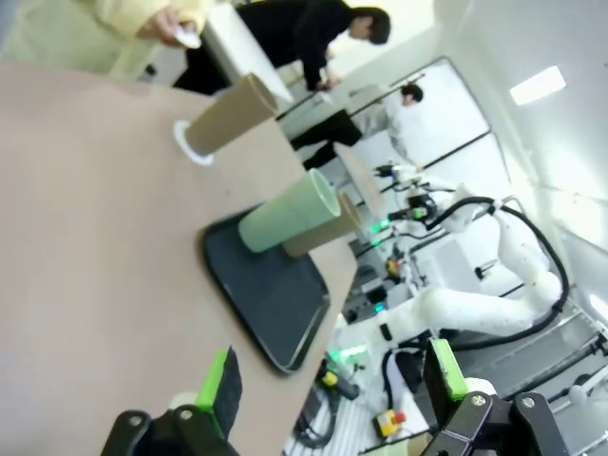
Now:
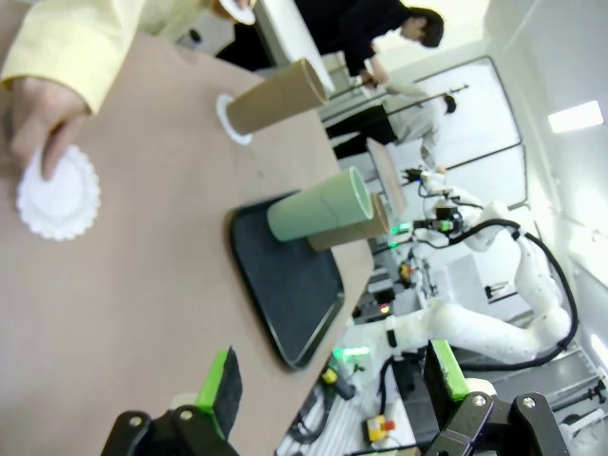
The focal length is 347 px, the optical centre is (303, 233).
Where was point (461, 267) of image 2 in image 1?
[446, 253]
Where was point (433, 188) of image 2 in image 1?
[404, 179]
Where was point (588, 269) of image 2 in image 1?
[574, 231]
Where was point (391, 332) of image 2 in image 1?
[384, 325]
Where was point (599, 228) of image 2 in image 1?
[579, 190]
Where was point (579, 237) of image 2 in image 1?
[560, 203]
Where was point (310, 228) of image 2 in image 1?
[282, 235]
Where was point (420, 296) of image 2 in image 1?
[411, 289]
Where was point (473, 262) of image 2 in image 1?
[458, 246]
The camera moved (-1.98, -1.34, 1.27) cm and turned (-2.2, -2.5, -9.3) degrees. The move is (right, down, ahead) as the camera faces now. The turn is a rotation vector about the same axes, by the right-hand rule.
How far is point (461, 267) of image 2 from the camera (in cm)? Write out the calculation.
In image 1: (446, 253)
Lens distortion: too large to triangulate
Estimated depth ~ 240.5 cm
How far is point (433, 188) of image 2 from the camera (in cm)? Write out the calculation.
In image 1: (404, 179)
Lens distortion: too large to triangulate
Estimated depth ~ 223.4 cm
